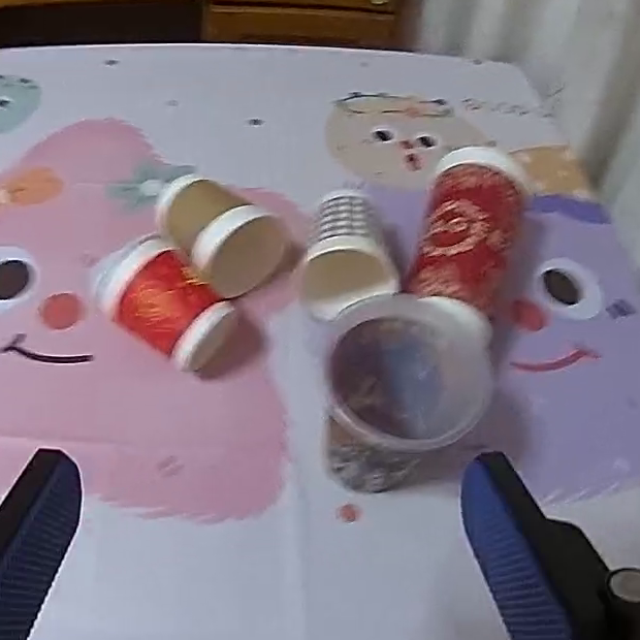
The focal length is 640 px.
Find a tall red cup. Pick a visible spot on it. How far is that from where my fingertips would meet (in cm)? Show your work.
Where the fingertips would meet: at (278, 452), depth ≈ 13.1 cm
Tall red cup: at (477, 203), depth ≈ 48.7 cm
Ahead = object depth - fingertip depth = 48.7 - 13.1 = 35.6 cm
Right of the fingertips ≈ 15.8 cm
Down from the fingertips ≈ -10.1 cm
Total distance = √(ahead² + right² + down²) = √(35.6² + 15.8² + (-10.1)²) = 40.2 cm
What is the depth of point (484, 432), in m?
0.45
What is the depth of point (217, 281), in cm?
48.1
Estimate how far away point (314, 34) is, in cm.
116.4
